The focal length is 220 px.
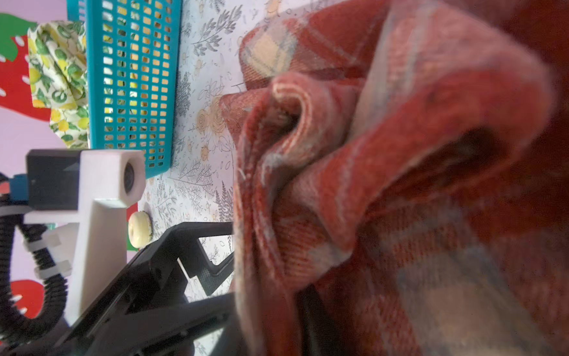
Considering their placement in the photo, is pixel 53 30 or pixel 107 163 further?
pixel 53 30

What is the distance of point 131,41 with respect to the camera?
24.9 cm

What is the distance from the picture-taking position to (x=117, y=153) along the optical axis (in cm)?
11.9

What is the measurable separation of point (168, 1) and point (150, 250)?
29.2cm

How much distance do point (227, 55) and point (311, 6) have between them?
4.34 inches

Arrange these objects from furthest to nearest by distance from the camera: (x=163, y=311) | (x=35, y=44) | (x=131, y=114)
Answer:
(x=35, y=44)
(x=131, y=114)
(x=163, y=311)

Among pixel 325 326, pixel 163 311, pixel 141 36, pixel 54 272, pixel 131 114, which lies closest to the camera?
pixel 325 326

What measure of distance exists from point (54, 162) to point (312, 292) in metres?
0.14

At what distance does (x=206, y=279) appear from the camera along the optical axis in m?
0.20

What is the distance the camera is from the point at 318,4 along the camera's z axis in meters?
0.15

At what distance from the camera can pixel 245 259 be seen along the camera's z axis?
7.7 cm

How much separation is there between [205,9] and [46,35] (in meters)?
0.29

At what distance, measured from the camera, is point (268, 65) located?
0.15 m

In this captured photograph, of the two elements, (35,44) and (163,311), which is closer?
(163,311)

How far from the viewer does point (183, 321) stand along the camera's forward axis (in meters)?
0.10

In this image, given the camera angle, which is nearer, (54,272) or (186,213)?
(54,272)

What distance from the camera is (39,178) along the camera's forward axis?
109 mm

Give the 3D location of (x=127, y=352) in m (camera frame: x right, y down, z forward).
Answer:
(-0.060, 0.062, 0.084)

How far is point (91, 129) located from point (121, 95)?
52mm

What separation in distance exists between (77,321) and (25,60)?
1.895 feet

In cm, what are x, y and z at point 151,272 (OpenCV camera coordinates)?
(-8.8, 5.8, 14.4)

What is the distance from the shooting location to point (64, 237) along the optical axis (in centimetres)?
12.3

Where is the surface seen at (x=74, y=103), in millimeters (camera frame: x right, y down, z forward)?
(-371, -123, 369)
